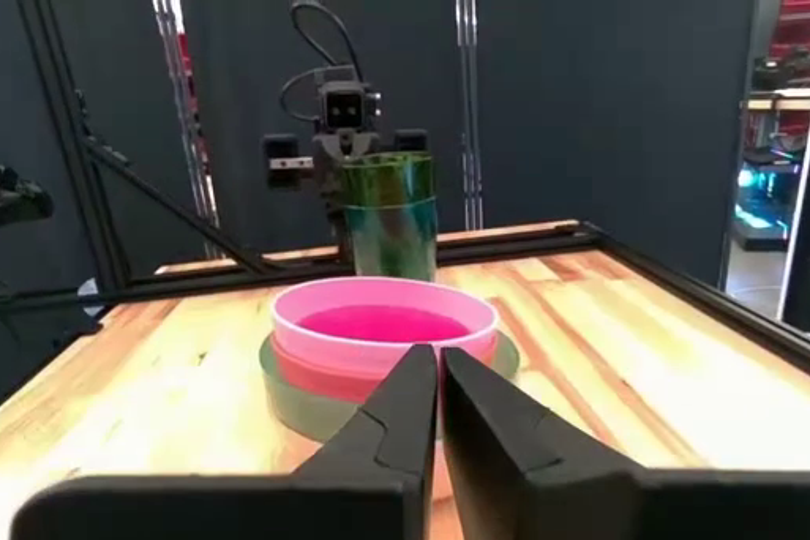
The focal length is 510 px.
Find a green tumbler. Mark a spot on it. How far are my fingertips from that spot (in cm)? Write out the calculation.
Where the fingertips would meet: at (437, 372), depth ~ 10.9 cm
Green tumbler: at (387, 180), depth ~ 45.2 cm
Ahead = object depth - fingertip depth = 45.2 - 10.9 = 34.3 cm
Right of the fingertips ~ -1.1 cm
Down from the fingertips ~ -11.1 cm
Straight-line distance = sqrt(ahead**2 + right**2 + down**2) = sqrt(34.3**2 + (-1.1)**2 + (-11.1)**2) = 36.1 cm
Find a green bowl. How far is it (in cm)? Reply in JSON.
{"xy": [315, 412], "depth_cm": 27.4}
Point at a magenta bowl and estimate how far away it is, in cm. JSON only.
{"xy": [352, 321], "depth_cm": 37.0}
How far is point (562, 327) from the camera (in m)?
0.538
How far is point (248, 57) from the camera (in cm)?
153.2
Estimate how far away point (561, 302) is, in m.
0.600
